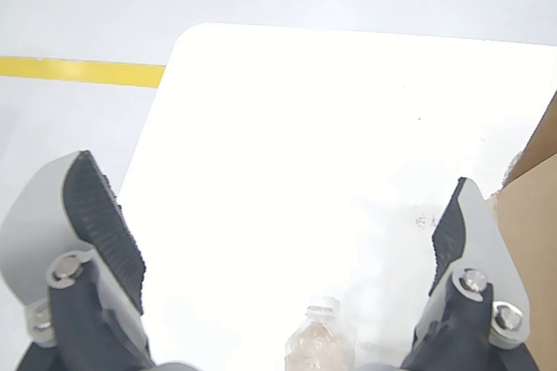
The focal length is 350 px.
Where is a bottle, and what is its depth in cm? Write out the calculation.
Location: (318, 353)
Edge pixels: (286, 342), (354, 346)
Apparent size = sqrt((354 - 286)**2 + (346 - 342)**2) = 68 px
Physical size ~ 7.5 cm
Depth = focal length * physical size / apparent size = 350 * 7.5 / 68 = 38.6 cm
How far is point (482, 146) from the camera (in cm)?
44.3
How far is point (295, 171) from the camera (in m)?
0.465
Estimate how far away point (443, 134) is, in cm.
45.6
